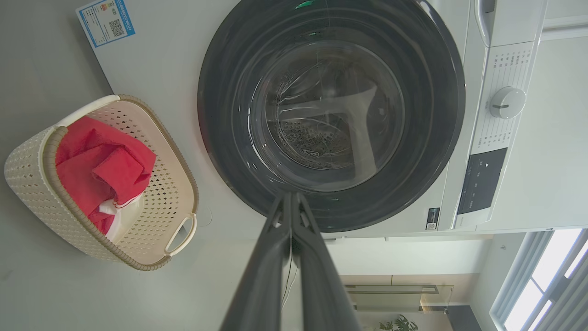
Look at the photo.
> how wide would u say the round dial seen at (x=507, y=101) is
Maybe 0.049 m.
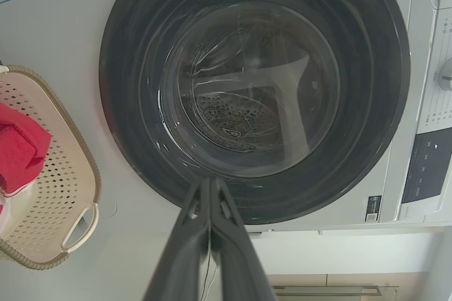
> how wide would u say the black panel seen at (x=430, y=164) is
Maybe 0.064 m.
